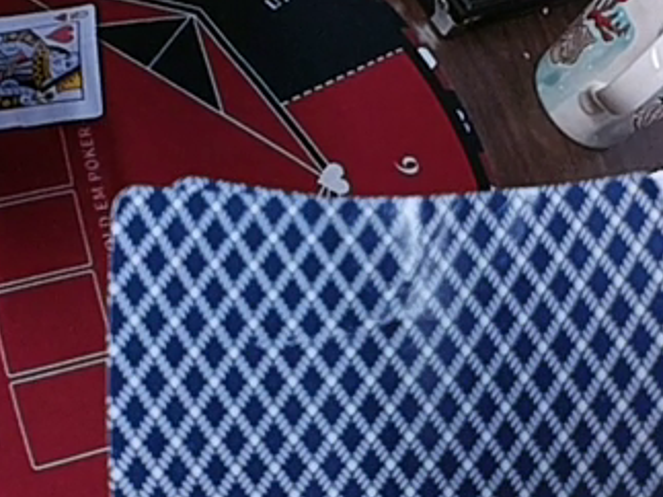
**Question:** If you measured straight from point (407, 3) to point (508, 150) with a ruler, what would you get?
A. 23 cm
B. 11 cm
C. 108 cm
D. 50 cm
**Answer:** B. 11 cm

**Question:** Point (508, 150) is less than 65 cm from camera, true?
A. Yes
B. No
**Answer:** A. Yes

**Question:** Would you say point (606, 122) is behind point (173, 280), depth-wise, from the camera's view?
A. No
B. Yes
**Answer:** B. Yes

